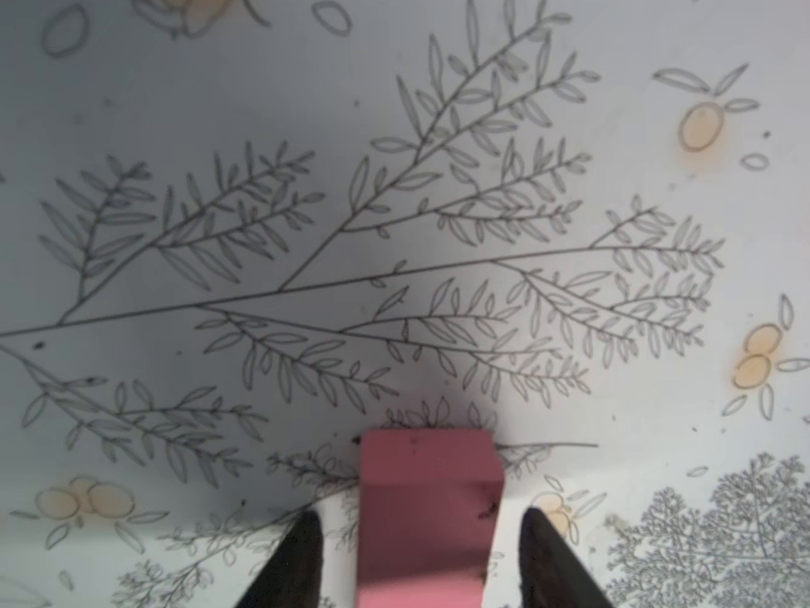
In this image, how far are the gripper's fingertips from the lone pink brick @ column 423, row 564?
9 millimeters.
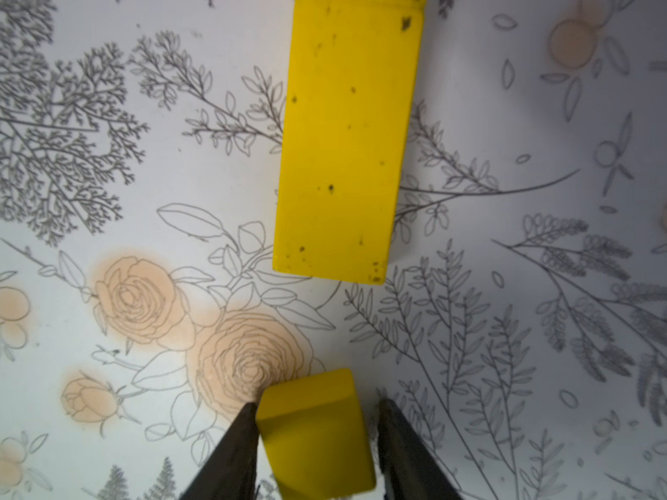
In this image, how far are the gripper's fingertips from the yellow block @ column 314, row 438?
12 millimeters.
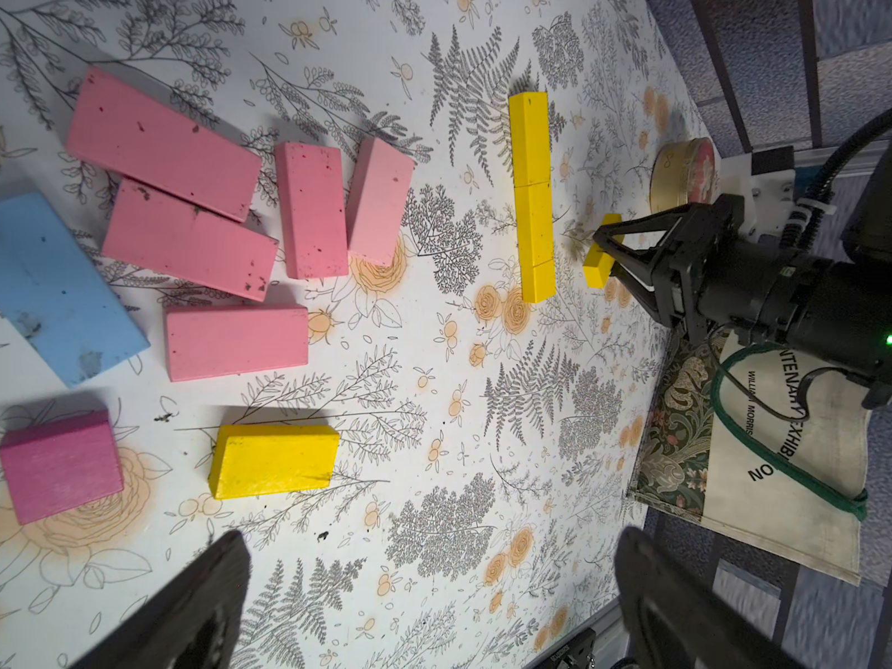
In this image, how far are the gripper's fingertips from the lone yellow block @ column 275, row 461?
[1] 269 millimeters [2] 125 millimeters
[2] 125 millimeters
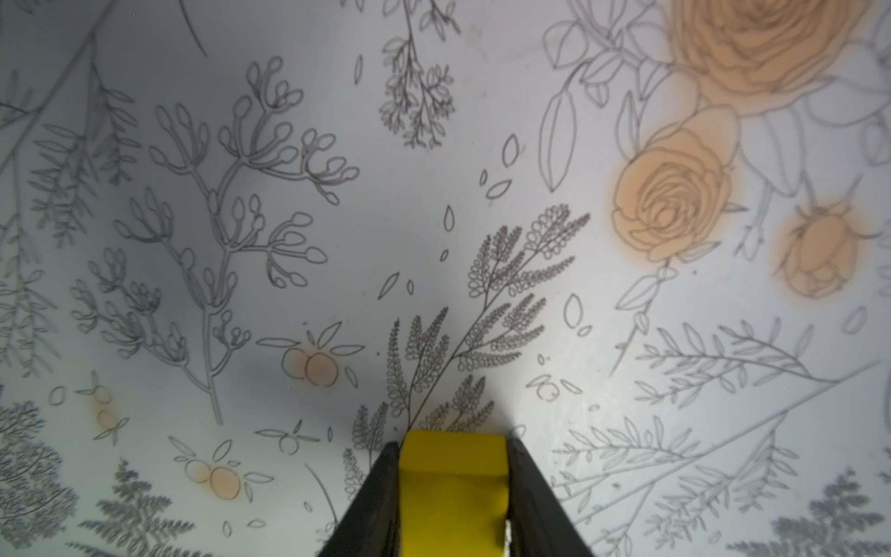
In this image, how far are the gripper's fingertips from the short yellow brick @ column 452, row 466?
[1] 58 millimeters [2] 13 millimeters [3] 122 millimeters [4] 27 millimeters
[2] 13 millimeters
